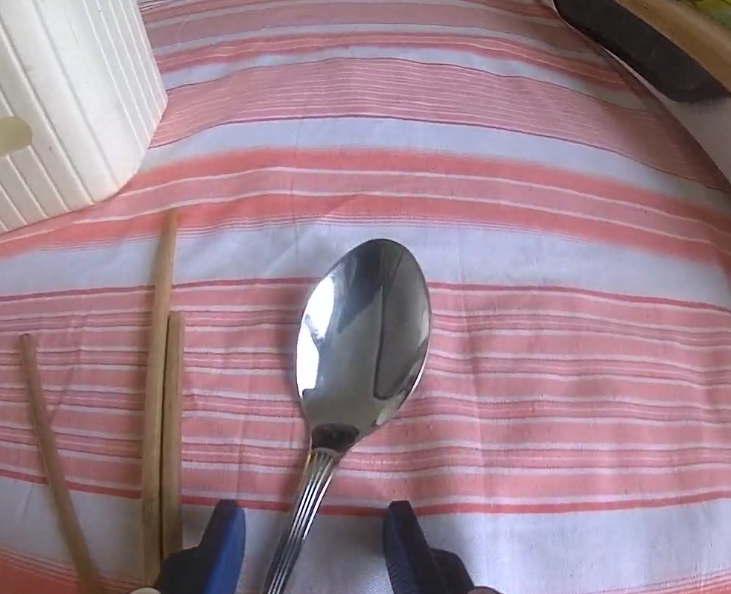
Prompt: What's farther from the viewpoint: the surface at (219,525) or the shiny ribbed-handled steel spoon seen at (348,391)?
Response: shiny ribbed-handled steel spoon seen at (348,391)

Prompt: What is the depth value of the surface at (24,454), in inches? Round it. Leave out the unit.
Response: 5

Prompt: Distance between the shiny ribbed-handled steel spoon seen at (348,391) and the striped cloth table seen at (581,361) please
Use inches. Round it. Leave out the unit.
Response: 3

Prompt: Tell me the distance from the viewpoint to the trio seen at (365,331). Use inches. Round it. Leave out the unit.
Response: 5

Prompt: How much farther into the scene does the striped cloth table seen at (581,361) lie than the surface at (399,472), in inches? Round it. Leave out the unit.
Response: 1

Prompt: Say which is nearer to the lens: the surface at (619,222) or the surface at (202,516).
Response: surface at (202,516)

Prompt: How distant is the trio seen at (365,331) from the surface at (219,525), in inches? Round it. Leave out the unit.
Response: 3

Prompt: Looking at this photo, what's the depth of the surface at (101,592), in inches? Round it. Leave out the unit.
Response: 4

